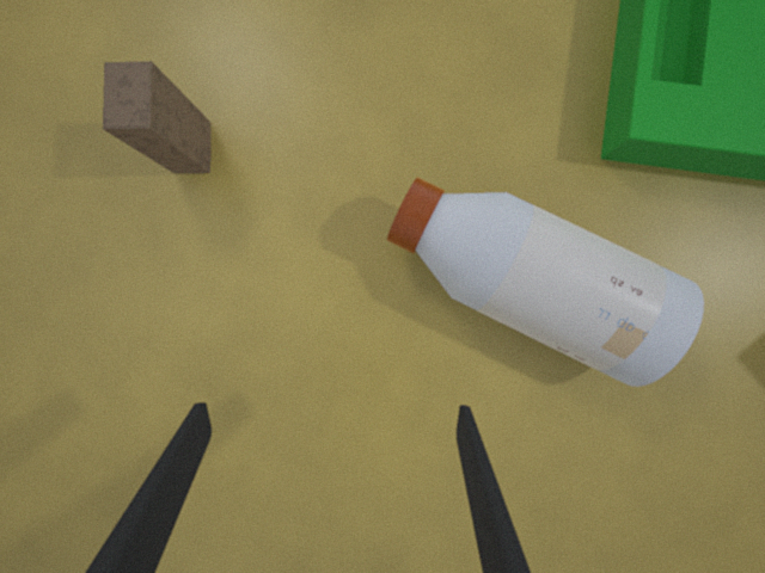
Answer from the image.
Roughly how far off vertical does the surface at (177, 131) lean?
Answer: 0°
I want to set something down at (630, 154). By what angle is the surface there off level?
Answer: 90°
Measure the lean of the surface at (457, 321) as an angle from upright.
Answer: 90°
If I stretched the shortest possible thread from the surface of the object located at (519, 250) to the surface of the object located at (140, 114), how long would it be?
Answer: 3.8 inches
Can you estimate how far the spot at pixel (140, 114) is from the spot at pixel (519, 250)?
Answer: 5.9 inches
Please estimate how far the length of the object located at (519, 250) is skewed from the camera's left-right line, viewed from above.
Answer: 27°
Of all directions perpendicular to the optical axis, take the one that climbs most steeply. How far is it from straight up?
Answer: 86°
